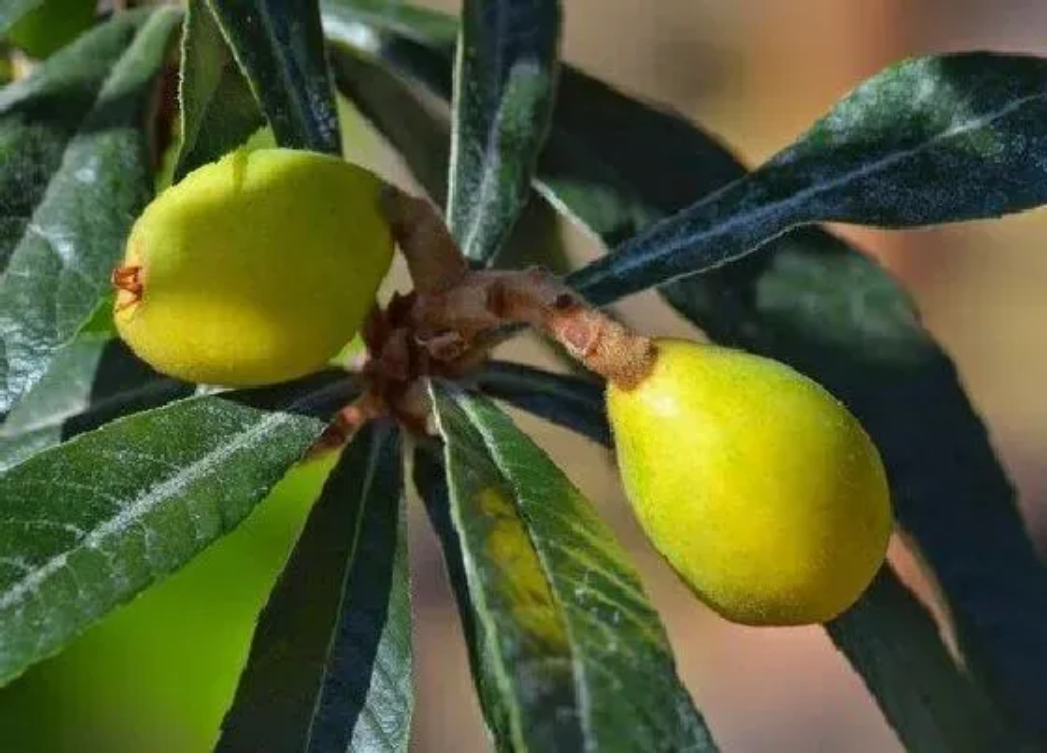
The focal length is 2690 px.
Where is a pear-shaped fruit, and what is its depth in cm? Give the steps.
Pixel: (750, 483)
Edge pixels: (649, 374), (859, 595)
Span in pixels = sqrt((859 - 649)**2 + (595 - 374)**2) = 305 px
Real span ~ 4.2 cm
Distance from the camera = focal length * real span / span in pixels = 2690 * 4.2 / 305 = 37.0 cm
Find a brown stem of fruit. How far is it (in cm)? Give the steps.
Pixel: (500, 301)
Edge pixels: (384, 212), (649, 372)
Span in pixels = sqrt((649 - 384)**2 + (372 - 212)**2) = 310 px
Real span ~ 4.6 cm
Distance from the camera = focal length * real span / span in pixels = 2690 * 4.6 / 310 = 39.9 cm
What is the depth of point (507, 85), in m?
0.480
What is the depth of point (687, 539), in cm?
37.1
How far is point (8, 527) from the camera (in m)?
0.378
